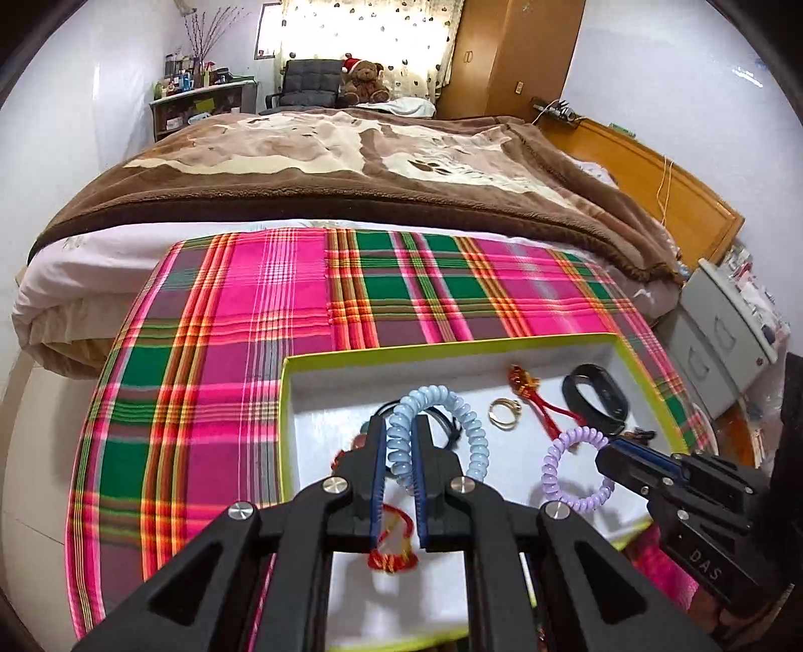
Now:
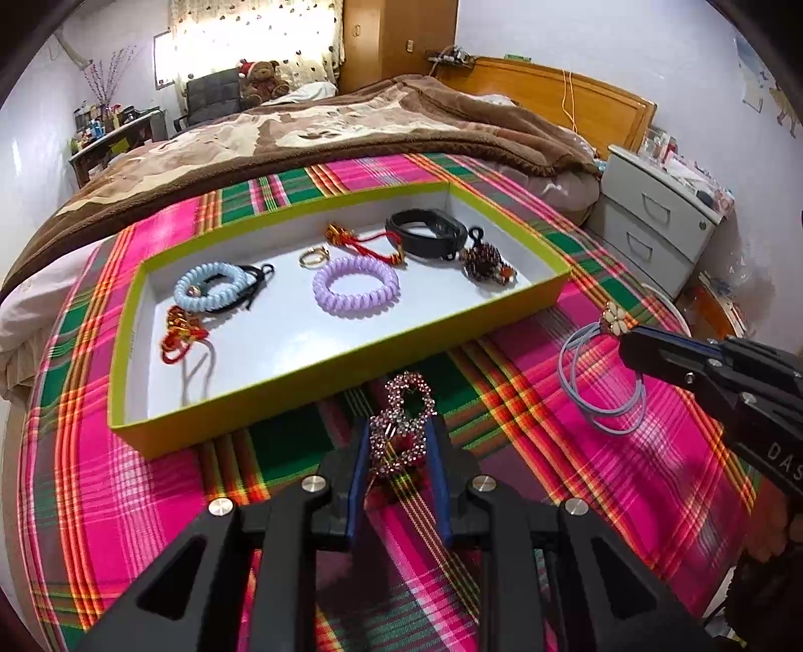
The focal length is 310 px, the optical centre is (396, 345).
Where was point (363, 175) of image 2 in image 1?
[518, 274]
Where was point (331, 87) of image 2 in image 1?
[430, 106]
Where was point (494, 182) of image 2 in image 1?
[626, 314]
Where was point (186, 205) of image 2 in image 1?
[308, 236]
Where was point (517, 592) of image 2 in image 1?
on the gripper
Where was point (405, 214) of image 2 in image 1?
[579, 368]
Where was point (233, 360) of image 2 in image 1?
hidden
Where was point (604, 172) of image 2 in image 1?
[686, 282]
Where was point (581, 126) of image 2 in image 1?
[670, 221]
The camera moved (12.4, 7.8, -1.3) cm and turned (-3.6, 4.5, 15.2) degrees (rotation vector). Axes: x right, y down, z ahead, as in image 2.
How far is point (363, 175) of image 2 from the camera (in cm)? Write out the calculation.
In image 1: (518, 274)
Lens distortion: too large to triangulate
Estimated depth ≈ 33.5 cm
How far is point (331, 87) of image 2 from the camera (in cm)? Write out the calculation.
In image 1: (430, 106)
Lens distortion: too large to triangulate
Estimated depth ≈ 169.7 cm
